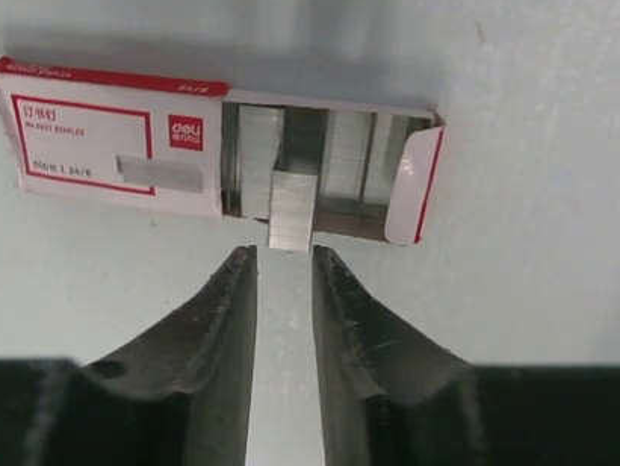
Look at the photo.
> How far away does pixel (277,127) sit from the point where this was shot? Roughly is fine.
Close to 0.16 meters.
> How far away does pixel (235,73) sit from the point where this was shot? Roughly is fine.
Close to 0.16 meters.
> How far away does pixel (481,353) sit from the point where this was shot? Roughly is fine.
Close to 0.20 meters.
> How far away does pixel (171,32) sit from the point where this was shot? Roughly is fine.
Close to 0.16 meters.
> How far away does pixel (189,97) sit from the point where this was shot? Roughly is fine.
Close to 0.15 meters.
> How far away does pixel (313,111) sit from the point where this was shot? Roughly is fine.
Close to 0.15 meters.
